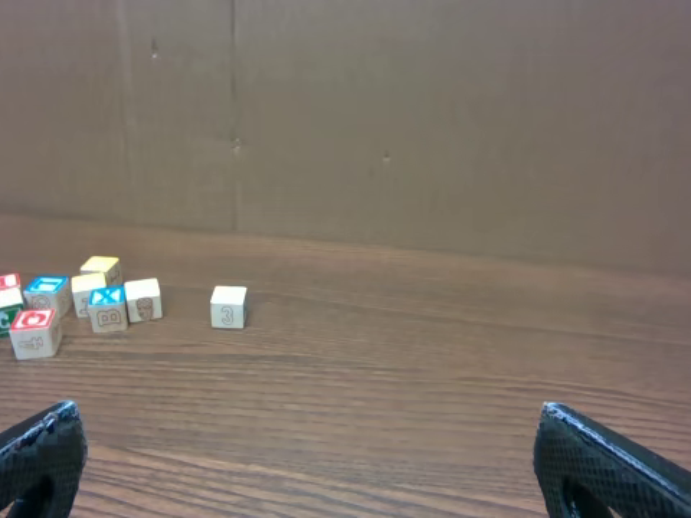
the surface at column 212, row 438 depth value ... 31.8 centimeters
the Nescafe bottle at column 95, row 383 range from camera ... Nescafe bottle not found
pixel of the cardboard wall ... column 426, row 115
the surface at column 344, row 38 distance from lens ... 53.4 centimeters
